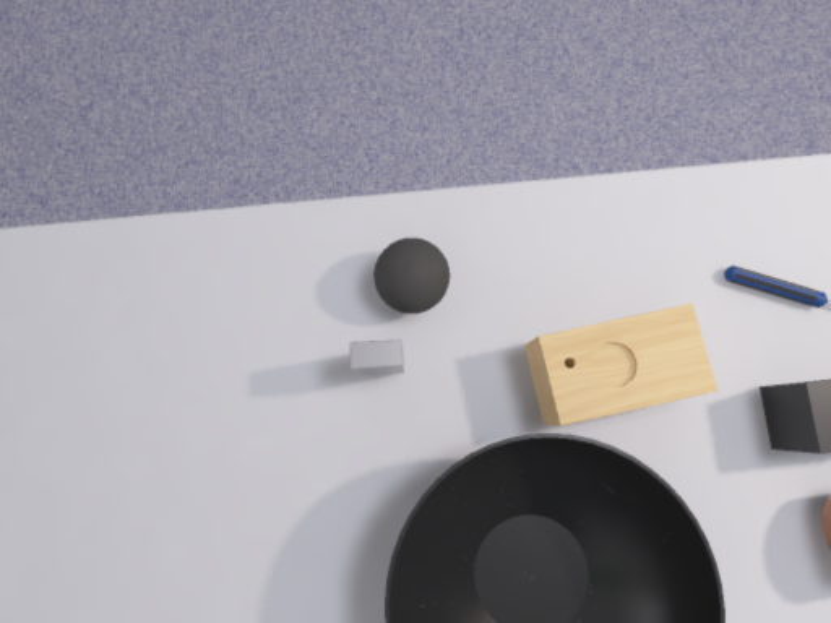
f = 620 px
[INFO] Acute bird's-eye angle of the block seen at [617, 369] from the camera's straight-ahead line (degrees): 77
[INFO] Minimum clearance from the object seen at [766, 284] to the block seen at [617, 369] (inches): 2.2
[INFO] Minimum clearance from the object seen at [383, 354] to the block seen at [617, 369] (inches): 3.7
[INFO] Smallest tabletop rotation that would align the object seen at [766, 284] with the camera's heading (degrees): 73
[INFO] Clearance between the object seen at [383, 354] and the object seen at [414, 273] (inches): 1.0
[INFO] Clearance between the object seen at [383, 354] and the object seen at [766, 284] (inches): 10.1
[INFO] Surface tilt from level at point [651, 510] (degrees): 58
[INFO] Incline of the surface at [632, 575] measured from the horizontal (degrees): 39
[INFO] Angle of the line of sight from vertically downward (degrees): 10
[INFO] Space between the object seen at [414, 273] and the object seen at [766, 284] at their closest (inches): 8.5
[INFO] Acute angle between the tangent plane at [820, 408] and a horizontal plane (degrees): 1
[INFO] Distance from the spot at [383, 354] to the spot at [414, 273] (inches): 2.5
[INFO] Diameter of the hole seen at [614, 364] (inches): 1.2
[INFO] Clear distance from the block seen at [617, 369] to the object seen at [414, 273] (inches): 2.8
